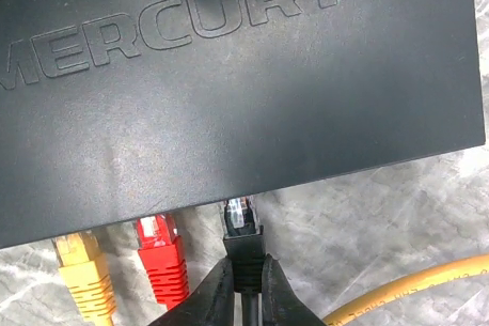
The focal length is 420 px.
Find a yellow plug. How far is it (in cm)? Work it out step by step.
Location: (85, 274)
Endpoints: (72, 295), (111, 285)
Size in the image = sqrt((111 - 72)**2 + (295 - 285)**2) = 40 px
Physical size ~ 1.3 cm
Distance from the camera = focal length * physical size / size in the image = 420 * 1.3 / 40 = 13.7 cm
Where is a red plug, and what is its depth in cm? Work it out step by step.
Location: (161, 252)
Endpoints: (144, 266), (184, 257)
Size in the image = sqrt((184 - 144)**2 + (266 - 257)**2) = 41 px
Physical size ~ 1.3 cm
Distance from the camera = focal length * physical size / size in the image = 420 * 1.3 / 41 = 13.3 cm
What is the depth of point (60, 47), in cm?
11.5
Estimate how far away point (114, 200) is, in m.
0.125
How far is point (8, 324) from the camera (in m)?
0.170
